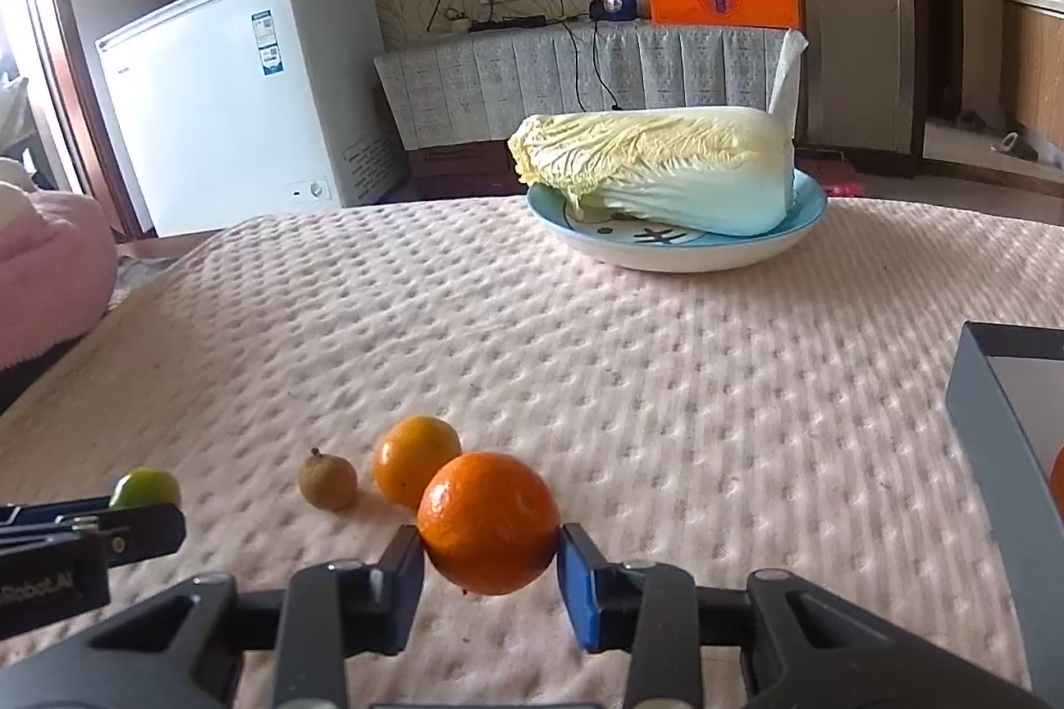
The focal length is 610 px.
Input: Which of the tangerine or the grey box is the shorter distance from the camera?
Output: tangerine
Input: What's the depth of the cabbage dish in this frame in centimeters?
Output: 30.7
Input: I'm about to grab the longan. How wide is it in centimeters?
Output: 2.5
